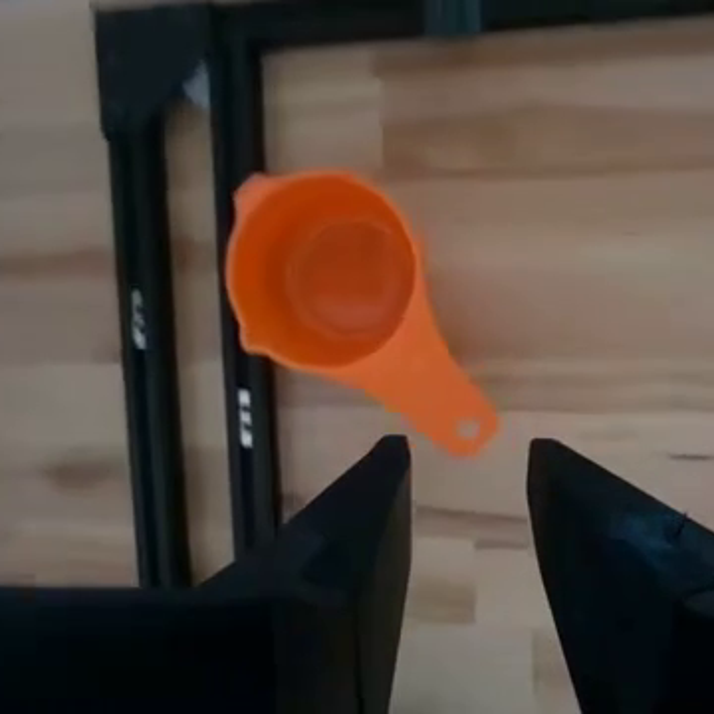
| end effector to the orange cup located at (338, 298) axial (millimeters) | 218 |
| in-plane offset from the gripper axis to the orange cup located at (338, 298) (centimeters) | left: 5.2, down: 2.4 |
